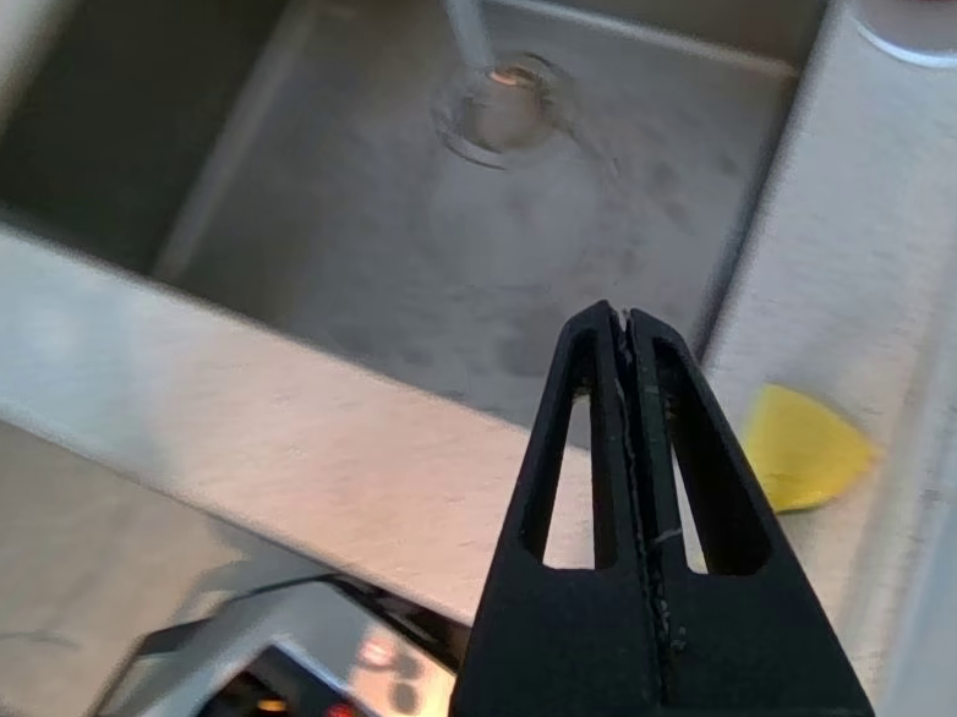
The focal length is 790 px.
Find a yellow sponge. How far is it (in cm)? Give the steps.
Location: (807, 450)
Edges: (749, 420), (843, 490)
Span in the image = √((843 - 749)² + (490 - 420)²) = 117 px
Real span ≈ 5.5 cm
Distance = focal length × real span / span in the image = 790 × 5.5 / 117 = 37.1 cm
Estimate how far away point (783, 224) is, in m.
0.428
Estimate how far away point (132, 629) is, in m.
1.361
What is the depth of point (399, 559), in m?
0.415
